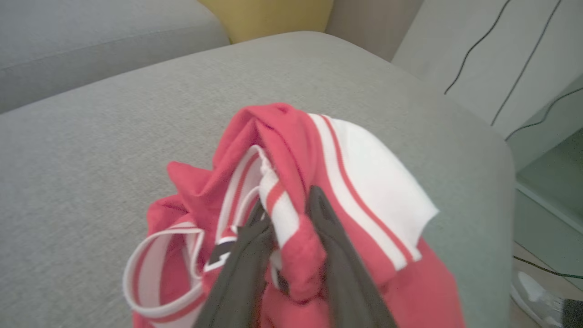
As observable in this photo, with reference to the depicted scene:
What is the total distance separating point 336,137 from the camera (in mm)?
125

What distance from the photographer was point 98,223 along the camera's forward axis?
141 mm

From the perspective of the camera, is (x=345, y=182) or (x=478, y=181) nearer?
(x=345, y=182)

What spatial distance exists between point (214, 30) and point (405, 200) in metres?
0.600

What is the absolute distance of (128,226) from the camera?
14.4 centimetres

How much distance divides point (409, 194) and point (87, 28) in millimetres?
547

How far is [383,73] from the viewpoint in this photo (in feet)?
1.399

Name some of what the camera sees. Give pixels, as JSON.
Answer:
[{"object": "crumpled red mesh-cloth garment", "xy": [292, 141]}]

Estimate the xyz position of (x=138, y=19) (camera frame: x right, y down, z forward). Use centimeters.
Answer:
(-29.7, -29.9, 41.4)

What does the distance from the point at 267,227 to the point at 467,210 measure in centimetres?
25.9

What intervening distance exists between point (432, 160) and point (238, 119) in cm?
26.2

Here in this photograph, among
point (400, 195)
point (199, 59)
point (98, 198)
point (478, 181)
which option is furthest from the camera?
point (199, 59)

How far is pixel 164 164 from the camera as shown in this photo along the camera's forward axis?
0.181m

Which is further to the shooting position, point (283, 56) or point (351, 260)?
point (283, 56)

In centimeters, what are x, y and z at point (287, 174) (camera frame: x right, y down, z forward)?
(-0.2, 0.0, 9.1)

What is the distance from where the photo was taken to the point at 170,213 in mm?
130

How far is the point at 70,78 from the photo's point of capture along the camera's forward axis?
0.337 metres

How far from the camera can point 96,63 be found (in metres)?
0.358
